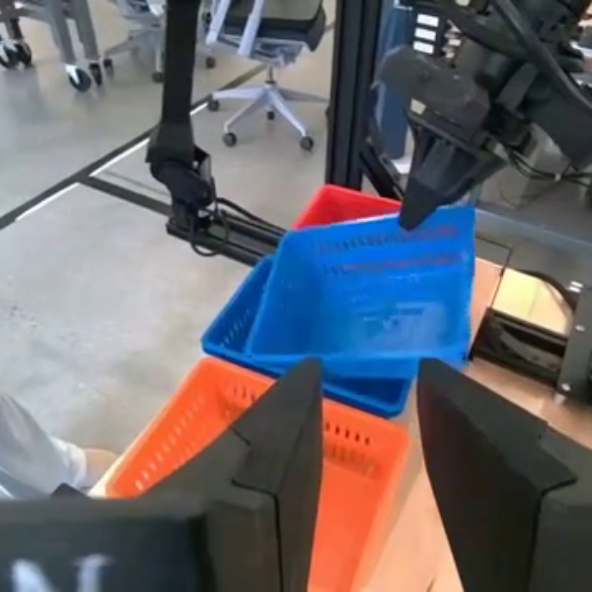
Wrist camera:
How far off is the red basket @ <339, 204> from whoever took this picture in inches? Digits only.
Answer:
20.6
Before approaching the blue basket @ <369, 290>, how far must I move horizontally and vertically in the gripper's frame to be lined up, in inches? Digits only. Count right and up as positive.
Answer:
[0.8, -3.7]
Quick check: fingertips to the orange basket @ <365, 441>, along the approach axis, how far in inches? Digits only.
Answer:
7.5
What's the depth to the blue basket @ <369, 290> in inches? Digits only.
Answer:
17.1
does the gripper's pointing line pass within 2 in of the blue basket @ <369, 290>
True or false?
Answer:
False
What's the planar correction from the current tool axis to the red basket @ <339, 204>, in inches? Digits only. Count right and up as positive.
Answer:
[-0.1, -1.8]
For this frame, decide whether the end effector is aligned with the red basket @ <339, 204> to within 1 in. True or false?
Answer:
False
